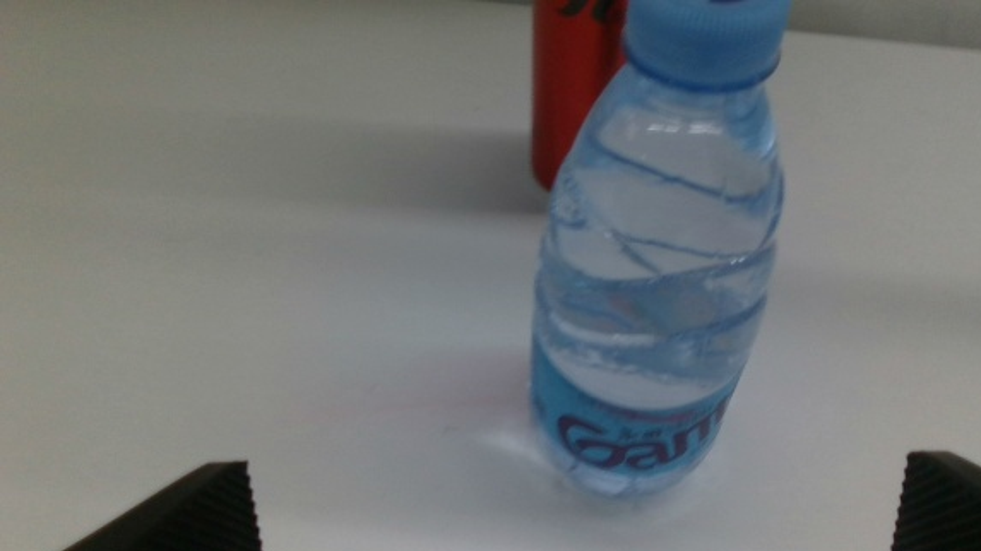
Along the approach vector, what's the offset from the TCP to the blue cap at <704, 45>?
Approx. 0.052 metres

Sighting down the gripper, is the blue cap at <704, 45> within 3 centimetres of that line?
No

